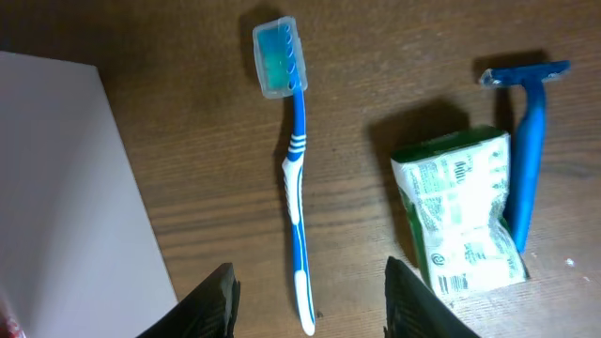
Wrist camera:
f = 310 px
Q: Relative to the green-and-white soap packet @ (x=460, y=221), is a rightward gripper move in the camera view a move away from or toward it?
A: Toward
Q: Approaching the blue toothbrush @ (x=296, y=178) to sweep it apart from the blue razor @ (x=525, y=160): come at it from the left or right, in camera terms?
A: Right
Q: Which side of the blue toothbrush @ (x=296, y=178) is the blue razor @ (x=525, y=160) on, left or right?
A: Right
Q: Suppose a robot drags the green-and-white soap packet @ (x=460, y=221) a little to the left. Relative to the image, is that away from the centre or toward the centre?
A: Toward the centre
